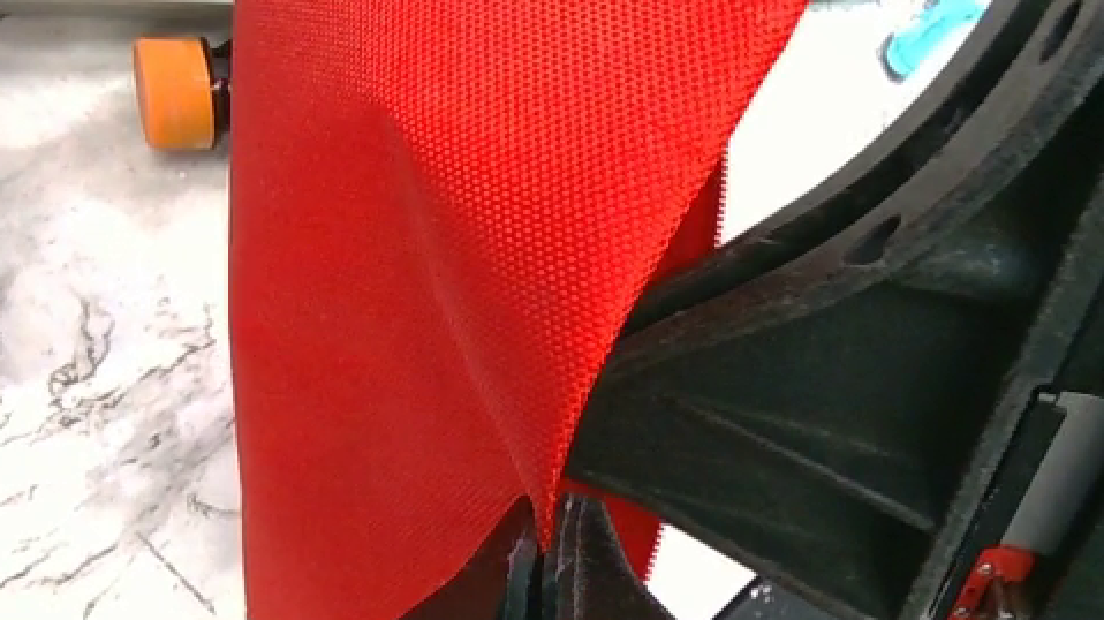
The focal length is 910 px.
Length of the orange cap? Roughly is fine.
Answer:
3 cm
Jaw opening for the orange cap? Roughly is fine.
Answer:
2 cm
